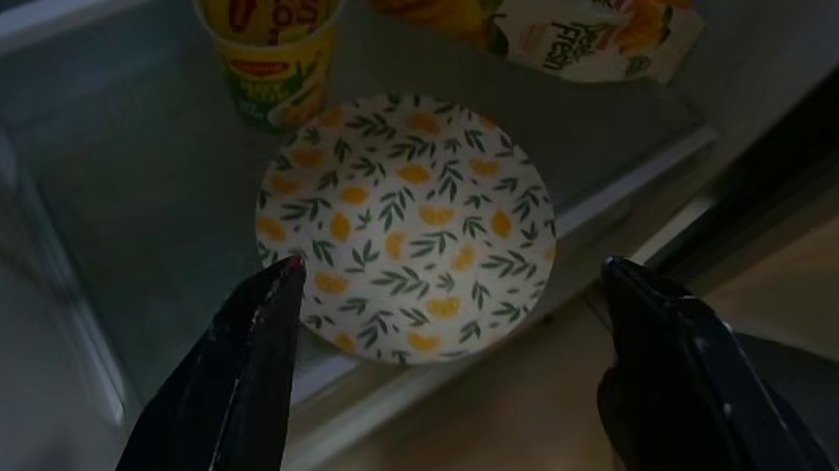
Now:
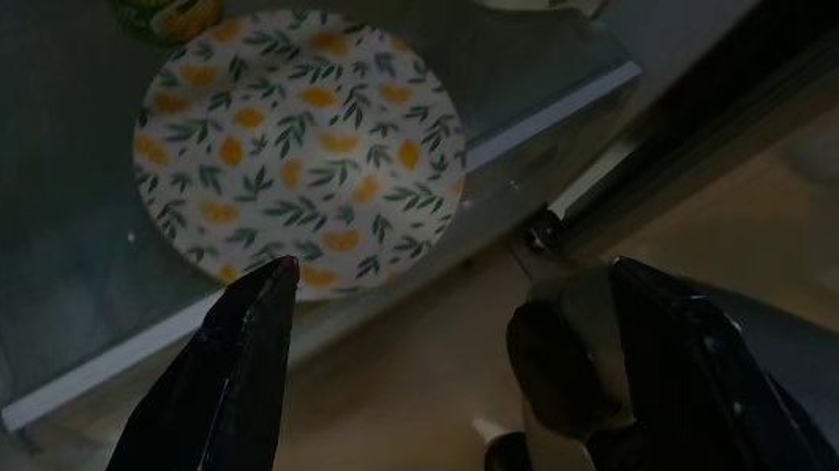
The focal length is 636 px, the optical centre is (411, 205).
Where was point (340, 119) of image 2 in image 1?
[436, 193]
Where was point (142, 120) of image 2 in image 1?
[262, 202]
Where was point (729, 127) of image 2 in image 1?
[811, 184]
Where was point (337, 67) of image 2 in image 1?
[430, 145]
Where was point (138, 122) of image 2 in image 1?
[258, 203]
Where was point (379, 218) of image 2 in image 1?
[477, 285]
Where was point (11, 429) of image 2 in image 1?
out of view
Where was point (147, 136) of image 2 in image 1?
[267, 216]
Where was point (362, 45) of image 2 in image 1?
[452, 123]
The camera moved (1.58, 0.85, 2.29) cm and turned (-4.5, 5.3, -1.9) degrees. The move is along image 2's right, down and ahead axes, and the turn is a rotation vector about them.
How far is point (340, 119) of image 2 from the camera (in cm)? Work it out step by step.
In image 1: (436, 193)
Lens distortion: small
With the camera's turn undone = (436, 193) rotated by (4.5, -5.3, 1.9) degrees = (378, 143)
Shift in x = 378 - 340 = 38 px
Pixels from centre = 378 - 411 = -33 px
Depth = (focal length × move right - pixels from centre × move ahead) / shift = (636 × 1.58 - (-33) × 2.29) / 38 = (1004.88 - (-75.57)) / 38 = 1080.45 / 38 = 28.4 cm
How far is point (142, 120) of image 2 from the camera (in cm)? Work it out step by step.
In image 1: (262, 202)
Lens distortion: small
With the camera's turn undone = (262, 202) rotated by (4.5, -5.3, 1.9) degrees = (199, 145)
Shift in x = 199 - 142 = 57 px
Pixels from centre = 199 - 411 = -212 px
Depth = (focal length × move right - pixels from centre × move ahead) / shift = (636 × 1.58 - (-212) × 2.29) / 57 = (1004.88 - (-485.48)) / 57 = 1490.36 / 57 = 26.1 cm
